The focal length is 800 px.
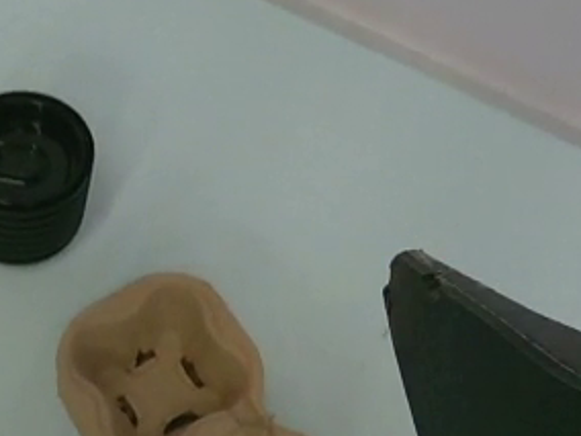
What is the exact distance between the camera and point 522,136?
2.317 feet

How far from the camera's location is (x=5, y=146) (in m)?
0.492

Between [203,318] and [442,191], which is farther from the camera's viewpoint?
[442,191]

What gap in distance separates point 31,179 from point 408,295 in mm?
390

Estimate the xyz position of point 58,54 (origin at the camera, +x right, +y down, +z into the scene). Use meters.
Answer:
(-0.184, -0.130, 0.614)

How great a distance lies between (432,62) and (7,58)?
36.1cm

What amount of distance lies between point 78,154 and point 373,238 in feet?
0.781

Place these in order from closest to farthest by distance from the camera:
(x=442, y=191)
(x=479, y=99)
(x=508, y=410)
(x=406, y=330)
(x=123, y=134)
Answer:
(x=508, y=410) → (x=406, y=330) → (x=123, y=134) → (x=442, y=191) → (x=479, y=99)

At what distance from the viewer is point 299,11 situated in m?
0.702

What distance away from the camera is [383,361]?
22.68 inches

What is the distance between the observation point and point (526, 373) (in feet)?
0.329

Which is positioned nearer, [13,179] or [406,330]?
[406,330]

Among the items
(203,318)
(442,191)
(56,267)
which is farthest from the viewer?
(442,191)

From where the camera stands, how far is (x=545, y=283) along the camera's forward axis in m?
0.643

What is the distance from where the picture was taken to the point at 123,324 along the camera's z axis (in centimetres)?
46.7

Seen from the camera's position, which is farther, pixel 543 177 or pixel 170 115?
pixel 543 177

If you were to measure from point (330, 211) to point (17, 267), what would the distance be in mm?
235

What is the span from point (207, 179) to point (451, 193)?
0.195 meters

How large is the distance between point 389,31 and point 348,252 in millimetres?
217

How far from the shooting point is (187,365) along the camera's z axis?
491 mm

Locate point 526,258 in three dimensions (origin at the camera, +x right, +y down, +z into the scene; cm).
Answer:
(17.7, 3.0, 64.8)

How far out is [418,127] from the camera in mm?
679

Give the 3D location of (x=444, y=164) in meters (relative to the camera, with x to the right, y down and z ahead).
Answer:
(0.121, -0.043, 0.669)
